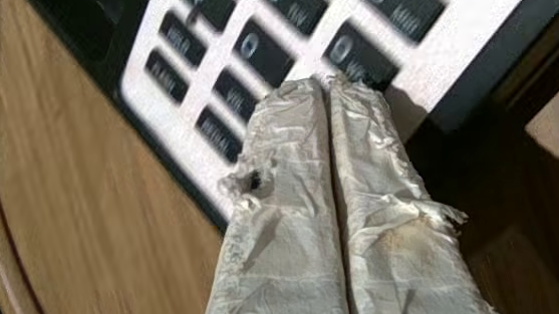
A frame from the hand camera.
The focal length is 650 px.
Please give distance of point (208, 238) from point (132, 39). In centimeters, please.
7.5 cm

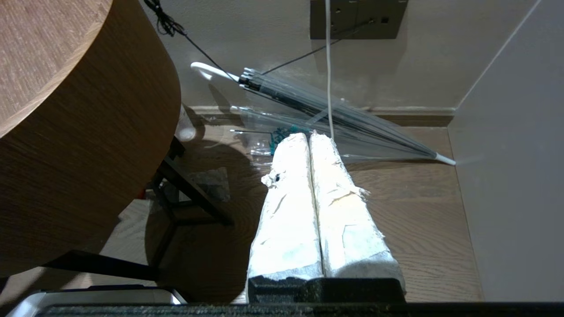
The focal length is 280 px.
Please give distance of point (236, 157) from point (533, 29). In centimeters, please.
70.3 cm

